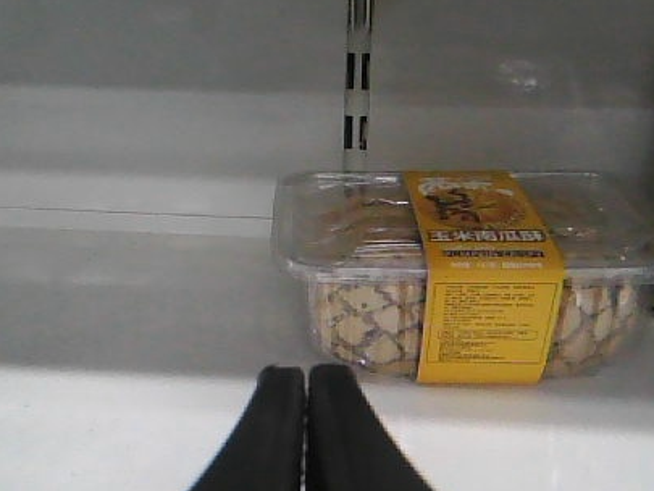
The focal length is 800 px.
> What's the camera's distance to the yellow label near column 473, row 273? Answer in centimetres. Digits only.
42.9
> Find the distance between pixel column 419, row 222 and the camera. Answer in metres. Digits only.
0.473
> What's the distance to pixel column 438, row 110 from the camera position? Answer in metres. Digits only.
0.614
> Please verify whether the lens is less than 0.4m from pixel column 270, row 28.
no
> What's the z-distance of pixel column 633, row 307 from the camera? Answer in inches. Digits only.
18.0
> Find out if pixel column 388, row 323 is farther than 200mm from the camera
yes
